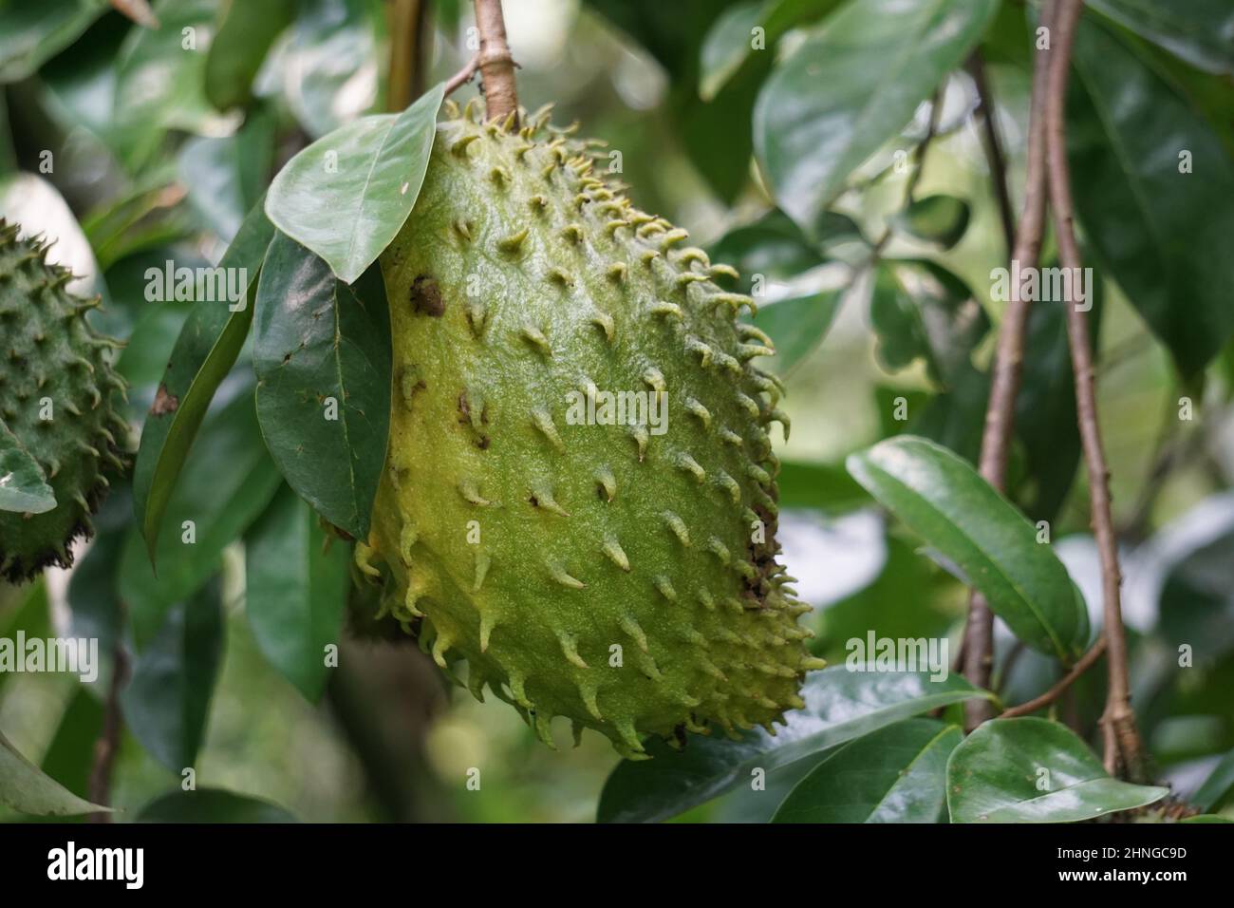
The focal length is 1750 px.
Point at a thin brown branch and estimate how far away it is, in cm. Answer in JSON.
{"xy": [992, 148], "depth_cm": 70.5}
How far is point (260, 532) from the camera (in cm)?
62.4
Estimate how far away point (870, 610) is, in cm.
80.8
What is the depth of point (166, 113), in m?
0.70
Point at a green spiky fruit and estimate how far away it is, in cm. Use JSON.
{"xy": [564, 493], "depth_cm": 45.2}
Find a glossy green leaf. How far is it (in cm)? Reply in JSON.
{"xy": [764, 751], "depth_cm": 53.1}
